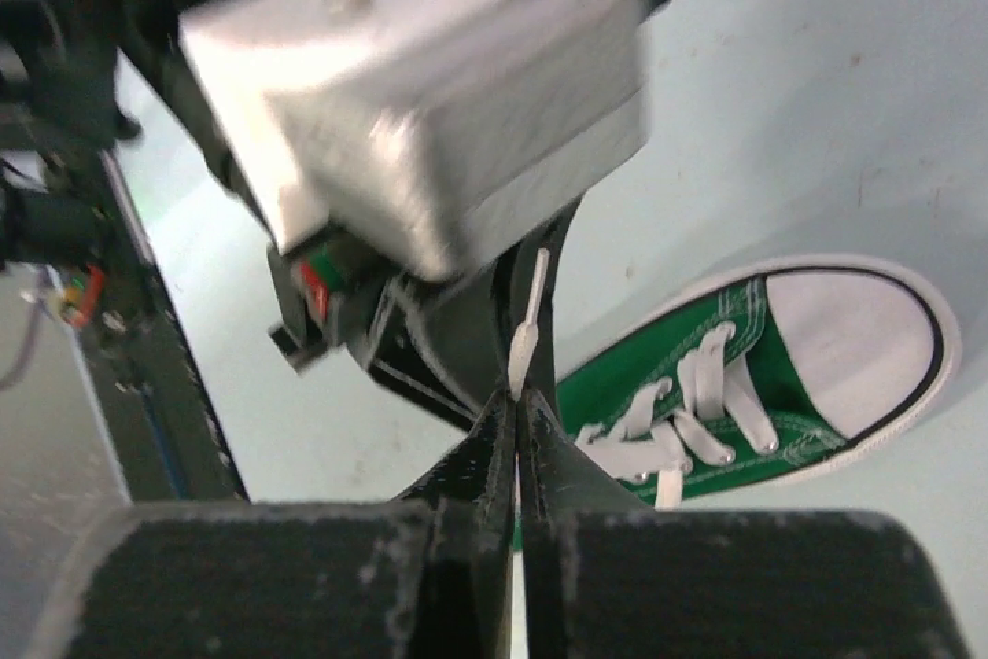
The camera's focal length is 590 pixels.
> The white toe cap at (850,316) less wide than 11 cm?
yes
